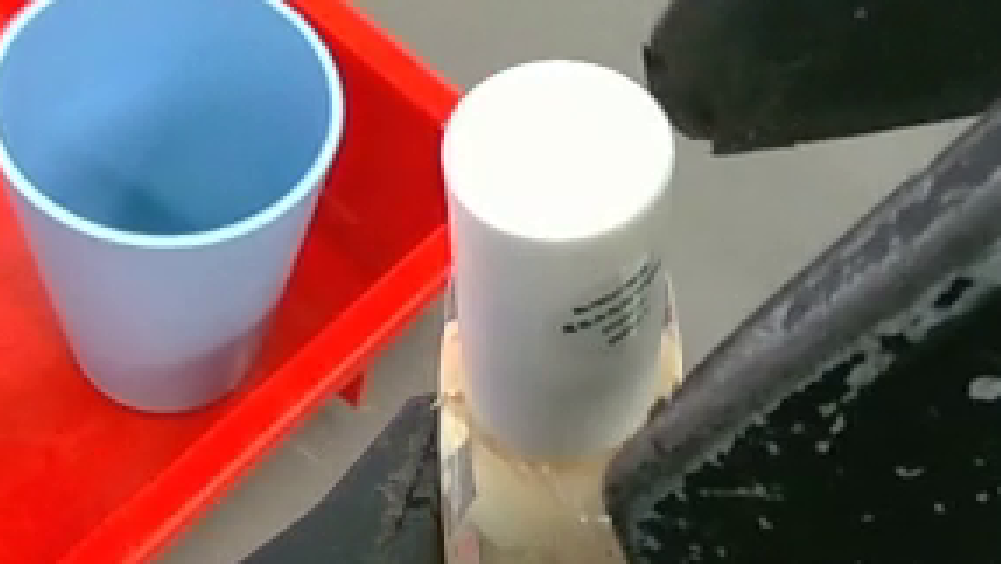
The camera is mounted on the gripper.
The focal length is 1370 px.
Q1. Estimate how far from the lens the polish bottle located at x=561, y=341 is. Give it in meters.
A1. Depth: 0.096 m.

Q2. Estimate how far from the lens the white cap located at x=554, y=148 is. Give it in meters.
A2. Depth: 0.090 m.

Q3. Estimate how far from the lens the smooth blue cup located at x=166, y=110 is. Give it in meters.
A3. Depth: 0.404 m.

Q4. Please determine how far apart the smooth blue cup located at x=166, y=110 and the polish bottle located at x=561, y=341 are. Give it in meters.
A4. About 0.333 m.

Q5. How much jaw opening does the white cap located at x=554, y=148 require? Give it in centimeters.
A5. Looks like 1.4 cm.

